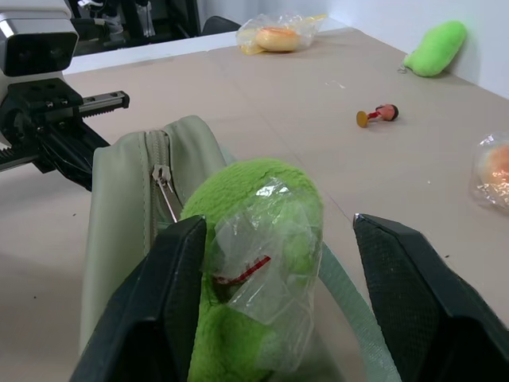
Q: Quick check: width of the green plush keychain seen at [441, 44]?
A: ~6.4 centimetres
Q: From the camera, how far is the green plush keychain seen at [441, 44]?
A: ~53.5 centimetres
